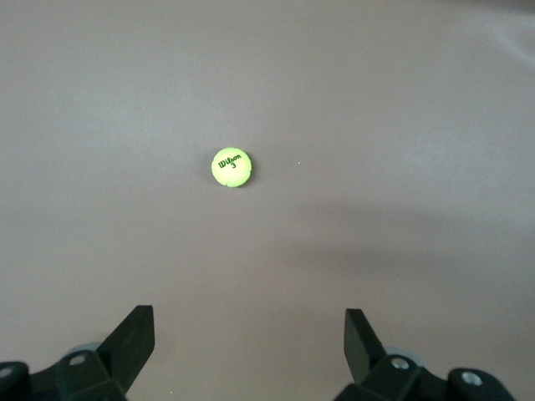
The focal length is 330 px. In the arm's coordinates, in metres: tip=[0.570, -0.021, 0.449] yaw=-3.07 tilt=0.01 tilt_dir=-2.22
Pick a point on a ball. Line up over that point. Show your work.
Ball: at (231, 167)
Where the gripper would land: (263, 217)
Offset right in the picture ≈ -0.049 m
Offset up in the picture ≈ 0.095 m
Picture right, in the arm's axes = (cos(yaw), sin(yaw)) = (cos(-3.07), sin(-3.07)) = (-0.997, -0.072)
Picture up, in the arm's axes = (-sin(yaw), cos(yaw)) = (0.072, -0.997)
Move = offset right × picture right + offset up × picture up = -0.049 × (-0.997, -0.072) + 0.095 × (0.072, -0.997) = (0.056, -0.091) m
New position = tip + move = (0.570, -0.021) + (0.056, -0.091) = (0.626, -0.112) m
Length of the move = √(0.056² + (-0.091)²) = 0.107 m
Lined up to begin with (within 0.02 m)? 0.107 ≥ 0.02, so no
